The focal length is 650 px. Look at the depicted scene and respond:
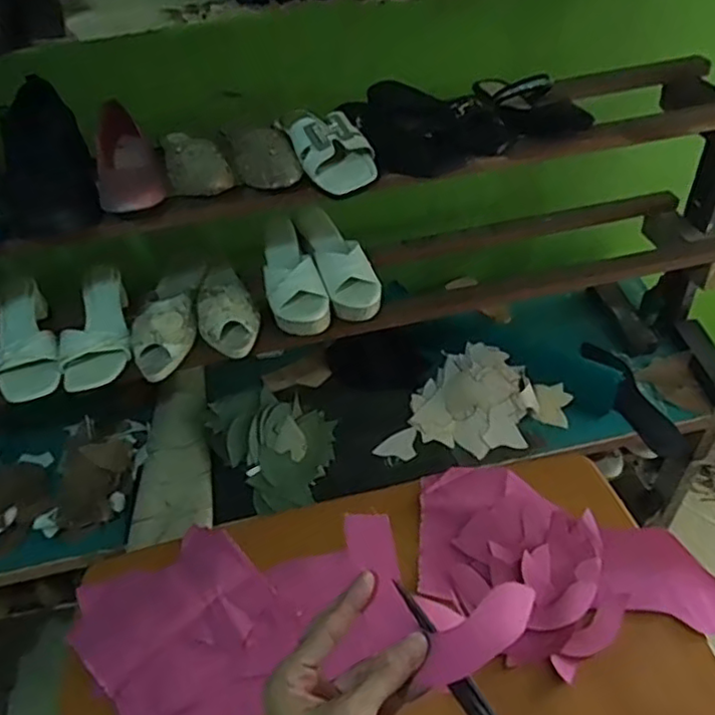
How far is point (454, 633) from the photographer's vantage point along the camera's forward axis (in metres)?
0.414

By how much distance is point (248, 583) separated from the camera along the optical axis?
2.665 ft

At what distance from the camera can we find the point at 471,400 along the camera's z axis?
3.583ft

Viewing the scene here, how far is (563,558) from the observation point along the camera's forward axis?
812 mm

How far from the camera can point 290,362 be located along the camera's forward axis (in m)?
1.225

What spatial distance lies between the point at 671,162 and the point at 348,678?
48.14 inches

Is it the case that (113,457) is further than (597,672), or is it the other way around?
(113,457)

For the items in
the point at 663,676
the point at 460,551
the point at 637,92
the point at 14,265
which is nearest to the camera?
the point at 663,676

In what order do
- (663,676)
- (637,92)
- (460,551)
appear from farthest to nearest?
(637,92)
(460,551)
(663,676)

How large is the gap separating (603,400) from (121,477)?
2.657ft

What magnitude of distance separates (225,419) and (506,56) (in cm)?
76.2

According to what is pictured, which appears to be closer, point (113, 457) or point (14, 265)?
point (113, 457)

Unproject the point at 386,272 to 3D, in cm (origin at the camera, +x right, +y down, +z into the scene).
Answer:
(5.9, -17.5, 133.8)

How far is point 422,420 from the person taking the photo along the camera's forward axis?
1.111 meters

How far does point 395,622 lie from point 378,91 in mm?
755

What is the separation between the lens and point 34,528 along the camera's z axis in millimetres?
1008

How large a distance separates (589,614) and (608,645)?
0.121 ft

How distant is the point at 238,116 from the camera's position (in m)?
1.012

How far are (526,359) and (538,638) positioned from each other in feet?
1.636

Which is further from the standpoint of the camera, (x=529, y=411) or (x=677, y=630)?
(x=529, y=411)

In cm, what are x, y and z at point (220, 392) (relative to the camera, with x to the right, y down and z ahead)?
(-25.4, 6.4, 119.9)

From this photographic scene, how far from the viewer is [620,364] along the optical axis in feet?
3.824

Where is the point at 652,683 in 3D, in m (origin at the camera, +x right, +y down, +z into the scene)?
(0.326, 0.361, 0.718)
